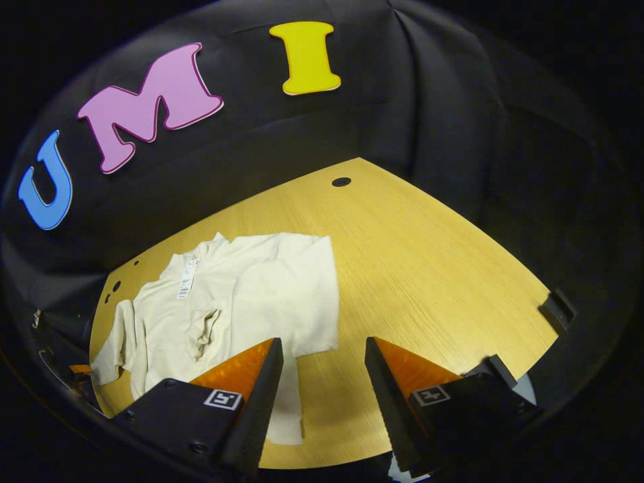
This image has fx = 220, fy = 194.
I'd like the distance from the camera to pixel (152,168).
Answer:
15.9 inches.
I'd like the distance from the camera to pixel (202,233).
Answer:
21.8 inches.
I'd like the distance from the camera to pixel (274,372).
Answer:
3.9 inches.
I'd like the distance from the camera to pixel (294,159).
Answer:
24.1 inches.
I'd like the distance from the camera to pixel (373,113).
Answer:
23.1 inches.
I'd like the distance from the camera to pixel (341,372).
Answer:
8.4 inches.
